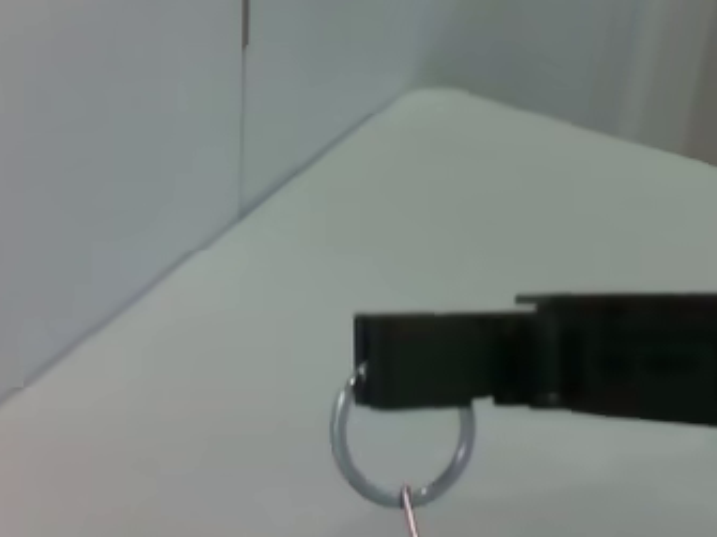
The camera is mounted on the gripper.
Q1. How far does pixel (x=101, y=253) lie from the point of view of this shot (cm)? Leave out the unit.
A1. 57.1

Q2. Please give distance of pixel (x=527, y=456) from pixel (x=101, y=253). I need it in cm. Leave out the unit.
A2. 20.2

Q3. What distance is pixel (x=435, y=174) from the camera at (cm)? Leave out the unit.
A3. 73.3

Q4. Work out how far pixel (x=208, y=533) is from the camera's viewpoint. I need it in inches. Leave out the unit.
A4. 19.5

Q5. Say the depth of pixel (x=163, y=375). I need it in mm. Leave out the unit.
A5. 572

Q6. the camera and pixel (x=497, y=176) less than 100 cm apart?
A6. yes

